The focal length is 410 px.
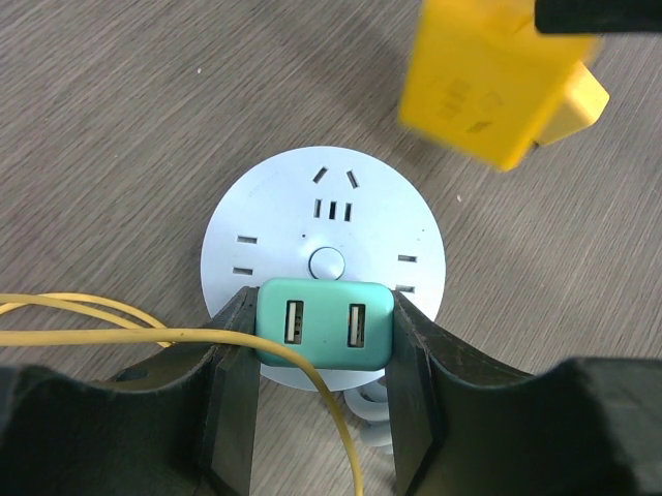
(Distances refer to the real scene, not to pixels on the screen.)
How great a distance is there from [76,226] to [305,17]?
0.517ft

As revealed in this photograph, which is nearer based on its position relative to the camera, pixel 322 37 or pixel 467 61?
pixel 467 61

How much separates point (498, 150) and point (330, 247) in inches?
3.37

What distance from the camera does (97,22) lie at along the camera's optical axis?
0.611 ft

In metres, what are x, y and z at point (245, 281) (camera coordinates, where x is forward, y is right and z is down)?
(0.158, -0.034, 0.012)

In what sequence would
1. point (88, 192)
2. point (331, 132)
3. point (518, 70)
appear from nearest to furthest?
point (518, 70)
point (88, 192)
point (331, 132)

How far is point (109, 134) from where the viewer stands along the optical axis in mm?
180

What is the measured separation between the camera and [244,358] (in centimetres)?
10.5

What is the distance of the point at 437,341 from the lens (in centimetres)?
9.4

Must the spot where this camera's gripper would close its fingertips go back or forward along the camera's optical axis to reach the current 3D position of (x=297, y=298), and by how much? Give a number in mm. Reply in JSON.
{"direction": "back", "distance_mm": 33}

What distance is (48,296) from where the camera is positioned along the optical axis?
0.163m

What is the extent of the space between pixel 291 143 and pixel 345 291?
113 millimetres

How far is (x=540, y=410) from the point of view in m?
0.043

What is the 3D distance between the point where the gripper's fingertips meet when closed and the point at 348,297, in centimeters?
3.3

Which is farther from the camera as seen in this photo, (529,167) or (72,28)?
(529,167)

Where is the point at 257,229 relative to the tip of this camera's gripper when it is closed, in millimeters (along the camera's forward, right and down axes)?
(12, -26, -26)

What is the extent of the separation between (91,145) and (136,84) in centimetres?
3.6

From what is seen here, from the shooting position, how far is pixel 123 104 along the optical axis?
184 millimetres

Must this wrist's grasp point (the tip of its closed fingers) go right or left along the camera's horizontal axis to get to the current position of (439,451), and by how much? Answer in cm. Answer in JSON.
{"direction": "right", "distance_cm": 2.2}

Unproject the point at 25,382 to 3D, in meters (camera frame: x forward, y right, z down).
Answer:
(0.035, -0.027, 0.012)

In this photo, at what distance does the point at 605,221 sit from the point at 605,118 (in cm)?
7.5

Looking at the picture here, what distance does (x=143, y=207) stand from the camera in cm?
18.0

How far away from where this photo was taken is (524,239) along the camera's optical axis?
9.46 inches

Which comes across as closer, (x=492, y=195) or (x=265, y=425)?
(x=265, y=425)

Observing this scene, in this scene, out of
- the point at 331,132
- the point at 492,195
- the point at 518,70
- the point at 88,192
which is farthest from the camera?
the point at 492,195

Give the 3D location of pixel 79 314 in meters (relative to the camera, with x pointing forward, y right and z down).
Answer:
(0.166, -0.104, 0.027)

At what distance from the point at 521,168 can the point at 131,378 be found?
245 mm
